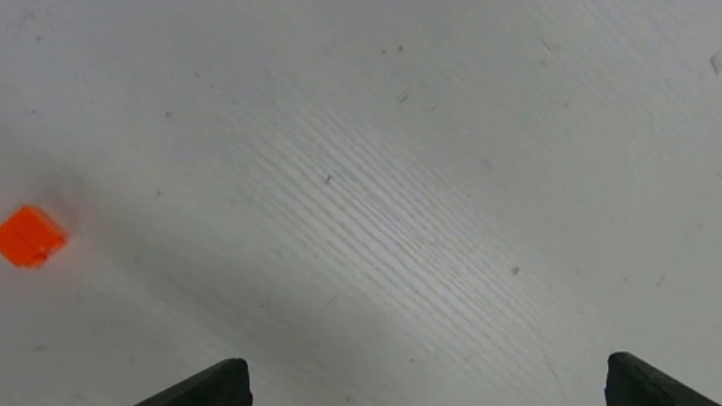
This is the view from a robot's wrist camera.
Operator: Relative to the gripper, is the red-orange lego at (28,238) on the left?
Robot: Yes
Operator: How far past the fingertips, in the pointing direction, is the red-orange lego at (28,238)? No need to be exact. Answer in a sentence.
Robot: Depth-wise, along the approach, the red-orange lego at (28,238) lies in front of the fingers by 57 mm.
